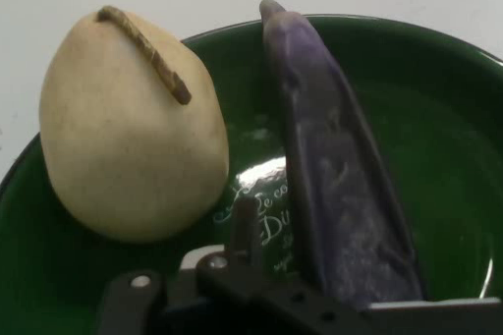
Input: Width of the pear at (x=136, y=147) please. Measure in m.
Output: 0.06 metres.
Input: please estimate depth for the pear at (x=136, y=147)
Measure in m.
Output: 0.20 metres.
